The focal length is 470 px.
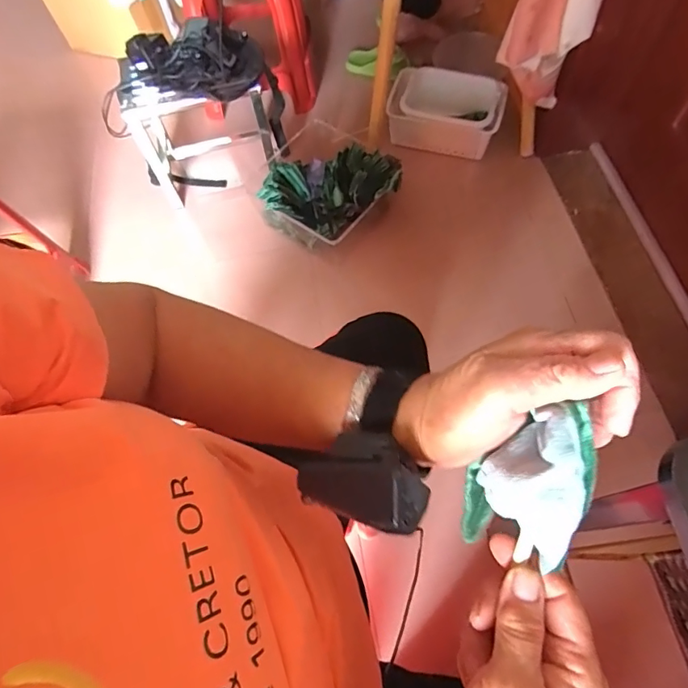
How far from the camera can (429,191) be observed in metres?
1.37

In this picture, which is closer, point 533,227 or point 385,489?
point 385,489

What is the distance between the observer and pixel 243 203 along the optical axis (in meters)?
1.38

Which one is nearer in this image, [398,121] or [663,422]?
[663,422]

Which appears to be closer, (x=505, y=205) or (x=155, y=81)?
(x=155, y=81)

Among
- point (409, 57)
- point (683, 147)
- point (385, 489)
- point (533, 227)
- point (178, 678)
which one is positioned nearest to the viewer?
point (178, 678)

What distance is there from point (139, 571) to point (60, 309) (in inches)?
4.73

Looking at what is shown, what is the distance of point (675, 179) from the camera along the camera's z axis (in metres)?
1.09

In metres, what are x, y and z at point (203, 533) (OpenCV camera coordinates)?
(-0.057, 0.077, 0.192)

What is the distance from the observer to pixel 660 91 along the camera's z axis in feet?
3.72

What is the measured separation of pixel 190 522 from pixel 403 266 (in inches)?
47.47

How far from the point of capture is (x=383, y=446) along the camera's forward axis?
242 mm

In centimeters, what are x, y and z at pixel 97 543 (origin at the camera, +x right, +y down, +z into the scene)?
(-8.4, 6.8, 16.1)

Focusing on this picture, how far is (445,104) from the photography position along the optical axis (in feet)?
4.43

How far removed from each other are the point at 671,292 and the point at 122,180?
145.0 cm

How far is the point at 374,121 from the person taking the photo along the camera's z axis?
1326mm

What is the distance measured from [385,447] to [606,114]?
1360mm

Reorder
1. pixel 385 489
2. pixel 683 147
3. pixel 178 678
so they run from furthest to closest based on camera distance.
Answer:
pixel 683 147
pixel 385 489
pixel 178 678

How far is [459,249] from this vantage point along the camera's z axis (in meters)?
1.34

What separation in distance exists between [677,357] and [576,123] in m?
0.69

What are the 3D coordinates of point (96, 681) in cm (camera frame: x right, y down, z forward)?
(-7.6, 10.4, 14.5)

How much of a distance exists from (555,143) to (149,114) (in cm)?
108.8

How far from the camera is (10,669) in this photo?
0.436 ft
